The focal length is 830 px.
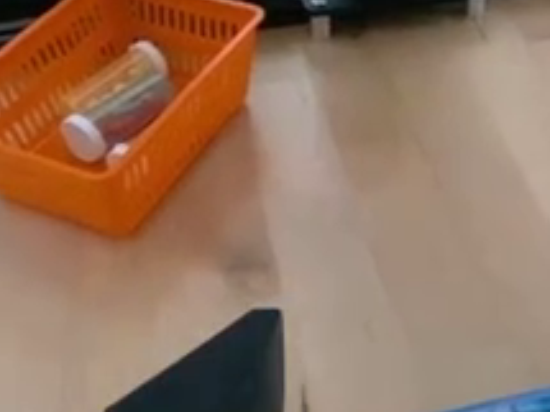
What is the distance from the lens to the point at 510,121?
472 millimetres

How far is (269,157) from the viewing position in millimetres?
469

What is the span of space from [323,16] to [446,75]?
8.9 cm

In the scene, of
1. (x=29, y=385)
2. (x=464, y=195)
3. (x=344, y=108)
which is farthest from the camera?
(x=344, y=108)

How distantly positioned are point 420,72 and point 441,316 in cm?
18.9

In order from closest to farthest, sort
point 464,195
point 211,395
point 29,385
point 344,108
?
point 211,395
point 29,385
point 464,195
point 344,108

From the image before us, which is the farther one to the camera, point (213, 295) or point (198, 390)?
point (213, 295)

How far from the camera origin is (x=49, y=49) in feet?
1.589

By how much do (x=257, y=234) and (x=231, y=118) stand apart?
0.094 metres

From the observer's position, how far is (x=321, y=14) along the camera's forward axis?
0.531 meters

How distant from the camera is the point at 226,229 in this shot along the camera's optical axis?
434 mm

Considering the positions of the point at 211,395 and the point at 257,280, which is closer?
the point at 211,395

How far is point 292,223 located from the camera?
0.432 meters

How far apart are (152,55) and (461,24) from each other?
0.203m

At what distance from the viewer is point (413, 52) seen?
527 millimetres

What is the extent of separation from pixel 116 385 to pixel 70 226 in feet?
0.344

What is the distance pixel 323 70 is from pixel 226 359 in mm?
445

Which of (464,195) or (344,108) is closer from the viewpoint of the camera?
(464,195)

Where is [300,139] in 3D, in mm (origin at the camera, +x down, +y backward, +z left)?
(-38, -477, -16)

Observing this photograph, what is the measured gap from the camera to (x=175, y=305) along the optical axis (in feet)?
1.320

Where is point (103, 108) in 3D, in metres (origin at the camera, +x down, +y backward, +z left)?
(-0.053, -0.472, 0.092)

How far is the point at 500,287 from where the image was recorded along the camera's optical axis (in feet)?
1.276

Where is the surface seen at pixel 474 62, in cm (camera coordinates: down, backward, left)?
(-9.1, -51.4, -12.7)
